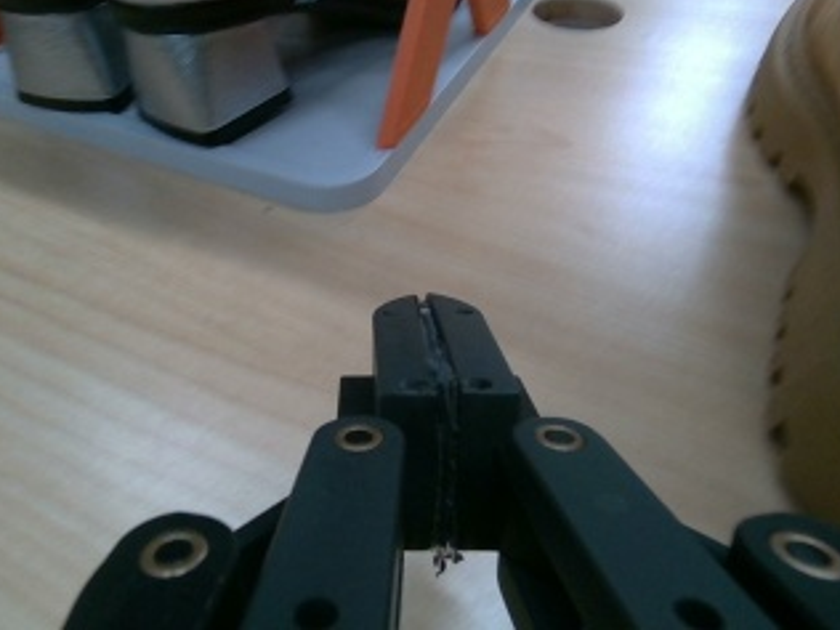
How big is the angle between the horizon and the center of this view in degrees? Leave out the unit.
50

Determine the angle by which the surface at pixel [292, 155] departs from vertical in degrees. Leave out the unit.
83

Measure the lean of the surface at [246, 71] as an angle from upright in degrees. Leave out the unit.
8

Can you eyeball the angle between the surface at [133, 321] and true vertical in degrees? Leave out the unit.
90

